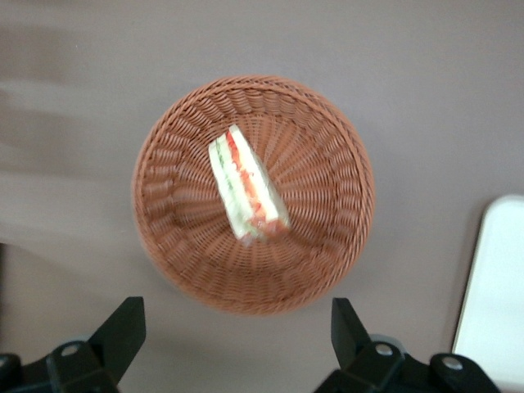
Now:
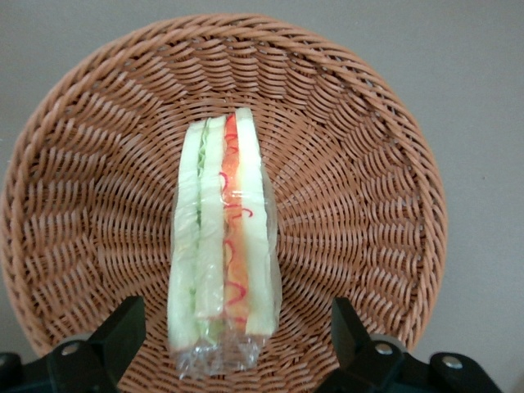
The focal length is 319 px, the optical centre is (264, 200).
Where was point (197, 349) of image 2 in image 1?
[249, 236]
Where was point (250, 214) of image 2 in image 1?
[253, 174]
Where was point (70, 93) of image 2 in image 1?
[148, 154]
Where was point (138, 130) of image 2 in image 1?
[183, 159]
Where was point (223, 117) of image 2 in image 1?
[224, 134]
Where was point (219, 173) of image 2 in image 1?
[232, 162]
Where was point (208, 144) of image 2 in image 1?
[221, 151]
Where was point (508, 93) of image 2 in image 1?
[382, 50]
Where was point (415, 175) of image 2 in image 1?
[333, 123]
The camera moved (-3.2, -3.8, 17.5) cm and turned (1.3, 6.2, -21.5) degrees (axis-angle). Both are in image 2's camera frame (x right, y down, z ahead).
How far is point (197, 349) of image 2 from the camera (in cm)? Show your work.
Match in image 1: (249, 236)
Lens distortion: small
Without the rotation = (249, 236) rotated by (-1.3, -6.2, 21.5) degrees = (201, 229)
Disparity in y = 229 − 349 = -120 px
Pixels from centre = 229 − 200 = 29 px
Depth = (focal length × move down − pixels from centre × move ahead) / disparity = (319 × (-3.8) − 29 × 17.5) / (-120) = (-1212.2 − 507.5) / (-120) = -1719.7 / (-120) = 14.3 cm
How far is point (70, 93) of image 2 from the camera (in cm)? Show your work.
Match in image 1: (148, 154)
Lens distortion: small
Without the rotation = (148, 154) rotated by (-1.3, -6.2, 21.5) degrees = (134, 112)
Disparity in x = 134 − 70 = 64 px
Pixels from centre = 134 − 264 = -130 px
Depth = (focal length × move right − pixels from centre × move ahead) / disparity = (319 × (-3.2) − (-130) × 17.5) / 64 = (-1020.8 − (-2275)) / 64 = 1254.2 / 64 = 19.6 cm
